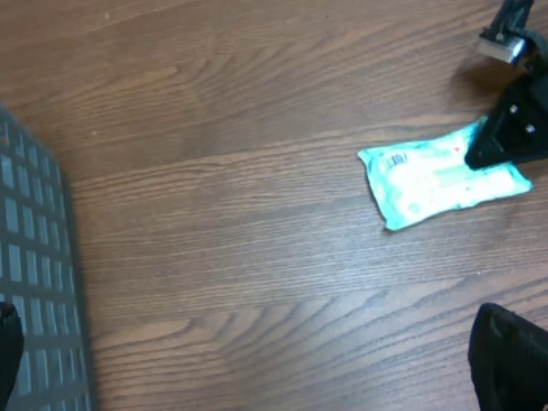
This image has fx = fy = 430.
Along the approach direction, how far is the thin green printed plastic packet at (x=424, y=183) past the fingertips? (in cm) 28.8 cm
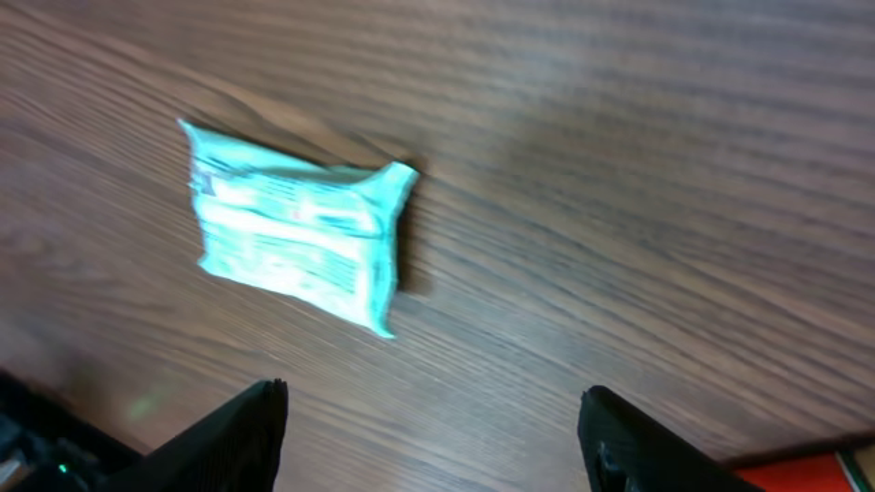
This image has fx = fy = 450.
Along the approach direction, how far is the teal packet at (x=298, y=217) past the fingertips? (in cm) 11.1 cm
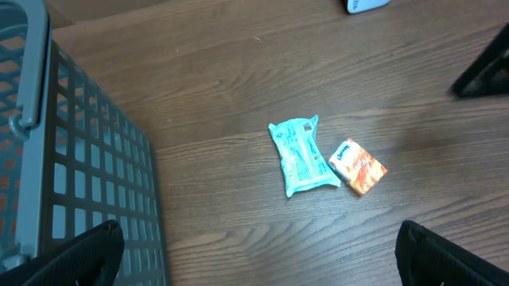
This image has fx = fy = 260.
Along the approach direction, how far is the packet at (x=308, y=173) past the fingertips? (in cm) 26.1 cm
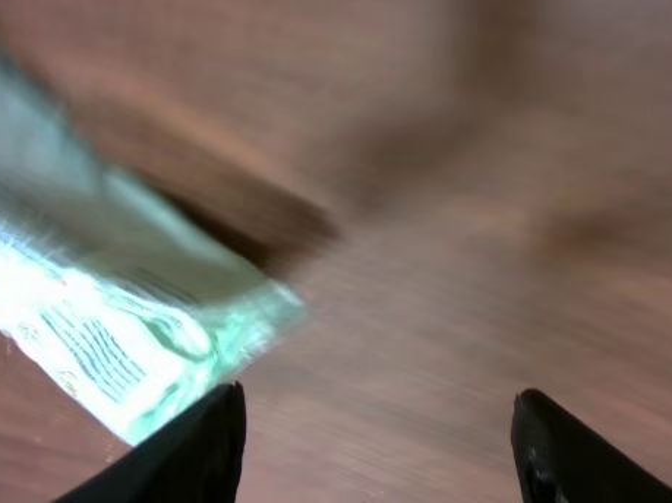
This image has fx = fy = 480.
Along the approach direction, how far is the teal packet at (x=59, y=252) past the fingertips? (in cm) 5.6 cm
